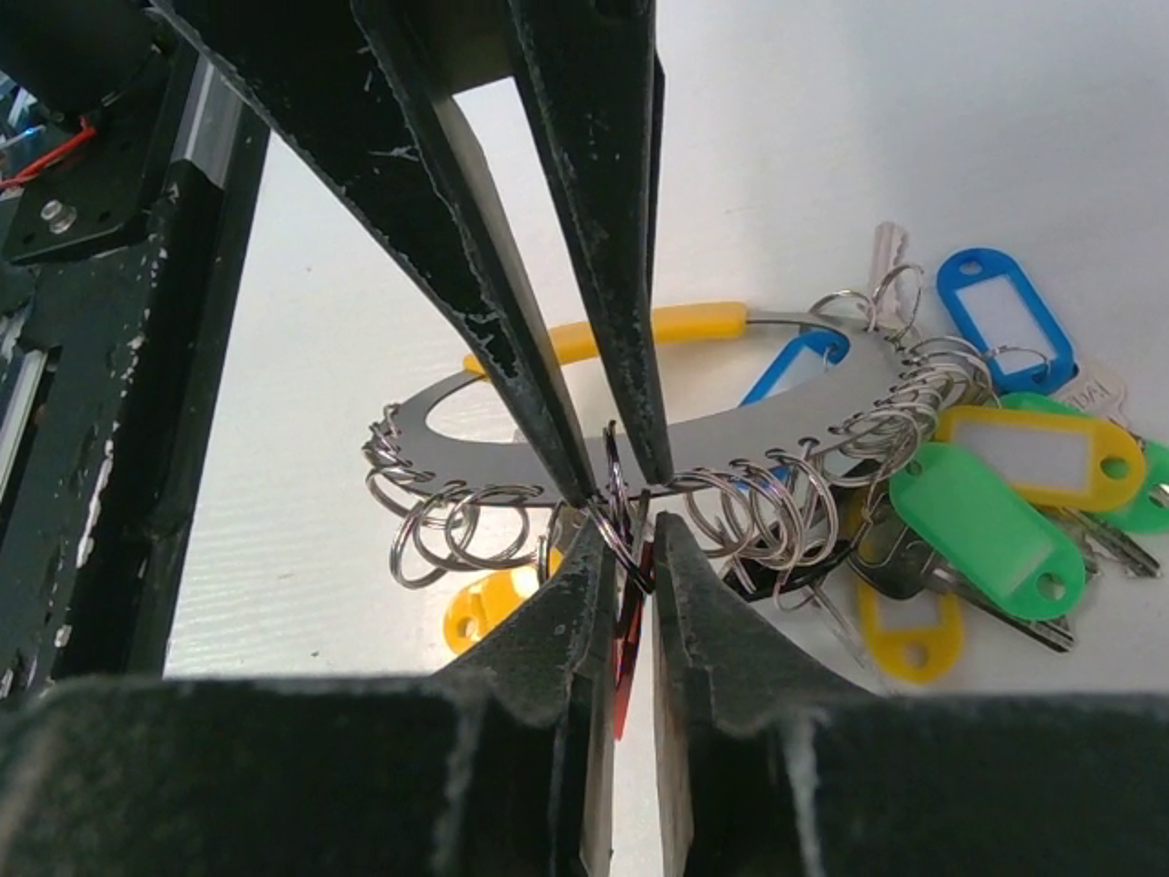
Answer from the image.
the blue tag seen at (1001, 318) breadth: 2.1 centimeters.
d(the yellow-tagged key seen at (1067, 457), the yellow tag seen at (916, 653)): 5.7 centimeters.
the yellow-tagged key seen at (1067, 457) - width: 2.2 centimeters.
depth of the yellow tag seen at (916, 653): 18.0 centimeters.
depth to the yellow-tagged key seen at (1067, 457): 18.1 centimeters.
depth reading for the blue tag seen at (1001, 318): 20.9 centimeters.
